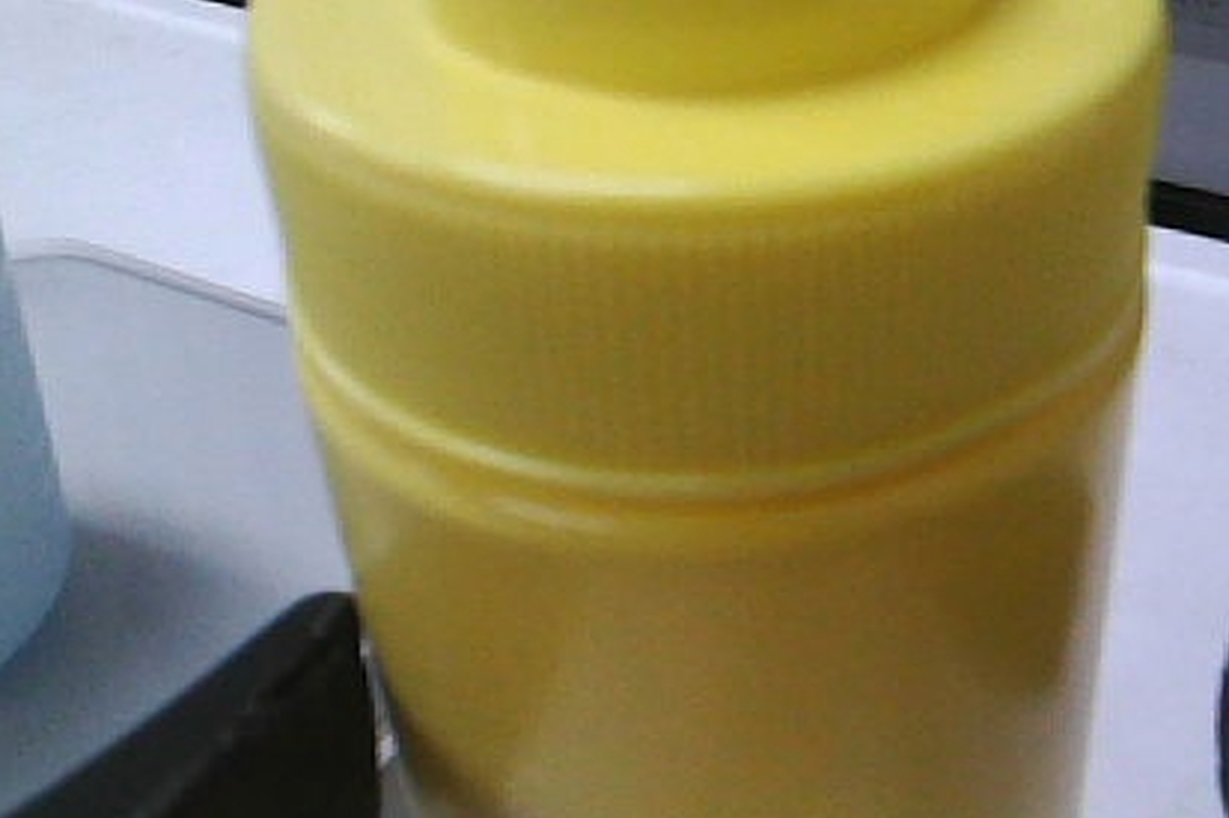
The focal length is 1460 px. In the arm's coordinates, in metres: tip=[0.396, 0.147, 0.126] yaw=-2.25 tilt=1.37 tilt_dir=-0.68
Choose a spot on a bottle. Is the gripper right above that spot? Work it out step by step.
Bottle: at (718, 301)
Where the gripper would land: (832, 697)
Offset right in the picture ≈ -0.005 m
Offset up in the picture ≈ -0.016 m, after correcting for the viewing angle (in raw pixels, the point is above the landing spot)
Picture right, in the arm's axes = (cos(yaw), sin(yaw)) = (cos(-2.25), sin(-2.25)) = (-0.628, -0.778)
Picture up, in the arm's axes = (-sin(yaw), cos(yaw)) = (0.778, -0.628)
Move = offset right * picture right + offset up * picture up = -0.005 * (-0.628, -0.778) + (-0.016) * (0.778, -0.628) = (-0.009, 0.014) m
Target = tip + move = (0.396, 0.147) + (-0.009, 0.014) = (0.387, 0.161) m
Distance to move = sqrt((-0.009)^2 + 0.014^2) = 0.017 m
Lined up (within 0.02 m)? 0.017 < 0.02, so yes
